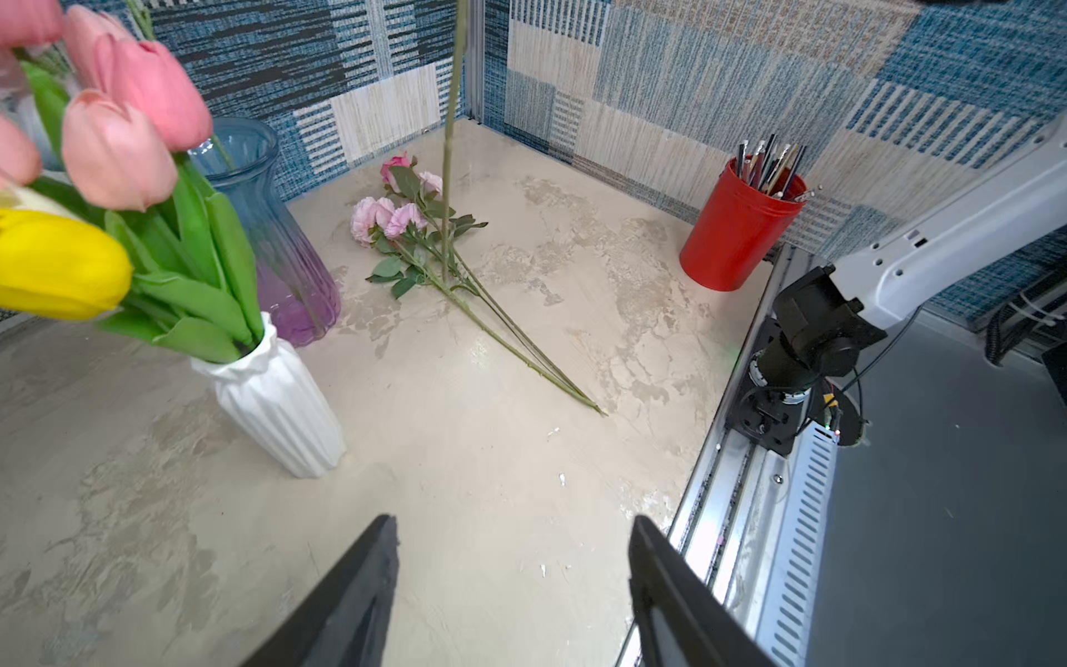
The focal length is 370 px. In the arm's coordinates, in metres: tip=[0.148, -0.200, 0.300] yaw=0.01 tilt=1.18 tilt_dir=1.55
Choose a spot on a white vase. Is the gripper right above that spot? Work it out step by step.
White vase: pixel (268, 392)
Spot straight below the gripper: (495, 627)
Offset right in the image: about -0.168 m
Offset up in the image: about 0.116 m
Image right, in the arm's axes = (cos(yaw), sin(yaw)) = (cos(0.01), sin(0.01)) = (1.000, 0.010)
Image up, in the arm's axes = (-sin(yaw), cos(yaw)) = (-0.010, 1.000)
Move = offset right * image right + offset up * image up = -0.168 * (1.000, 0.010) + 0.116 * (-0.010, 1.000) = (-0.169, 0.114) m
Goal = tip + move = (0.148, -0.200) + (-0.169, 0.114) = (-0.021, -0.086) m
Length of the move = sqrt((-0.169)^2 + 0.114^2) = 0.204 m
Lined up (within 0.02 m)? 0.204 >= 0.02, so no
